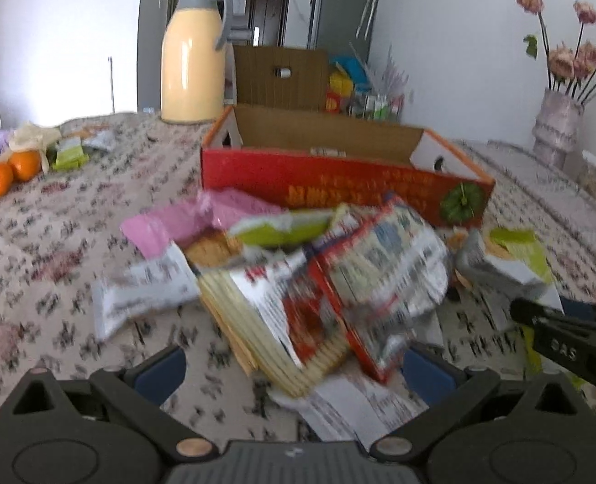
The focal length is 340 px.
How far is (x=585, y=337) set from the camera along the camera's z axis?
0.436 ft

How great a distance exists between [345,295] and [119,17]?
118.40 inches

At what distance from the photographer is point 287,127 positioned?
0.52m

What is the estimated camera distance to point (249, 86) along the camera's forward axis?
120.1 centimetres

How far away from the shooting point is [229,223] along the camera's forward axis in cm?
28.3

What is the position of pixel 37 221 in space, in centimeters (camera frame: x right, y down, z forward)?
(-29.0, -2.8, 30.0)

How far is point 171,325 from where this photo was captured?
0.705 feet

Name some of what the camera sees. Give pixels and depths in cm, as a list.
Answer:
- red box (347, 183): 33.8 cm

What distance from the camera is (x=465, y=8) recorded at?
121.9cm

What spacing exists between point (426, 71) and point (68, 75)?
2.82 meters

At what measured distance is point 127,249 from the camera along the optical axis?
279 millimetres

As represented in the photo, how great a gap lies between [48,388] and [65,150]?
1.698 feet

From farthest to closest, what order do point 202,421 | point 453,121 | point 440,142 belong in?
point 453,121 → point 440,142 → point 202,421

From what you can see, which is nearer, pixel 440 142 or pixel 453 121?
pixel 440 142

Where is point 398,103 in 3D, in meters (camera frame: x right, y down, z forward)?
(0.661, -0.926, 2.078)

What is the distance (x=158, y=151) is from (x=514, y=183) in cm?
68.1

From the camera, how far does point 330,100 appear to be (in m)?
1.99

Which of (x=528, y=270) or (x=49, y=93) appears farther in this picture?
(x=49, y=93)
